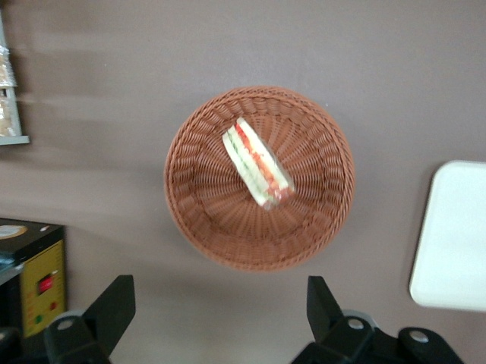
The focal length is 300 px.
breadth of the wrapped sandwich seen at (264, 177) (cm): 5.3
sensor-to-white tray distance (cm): 52.5
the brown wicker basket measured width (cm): 28.9
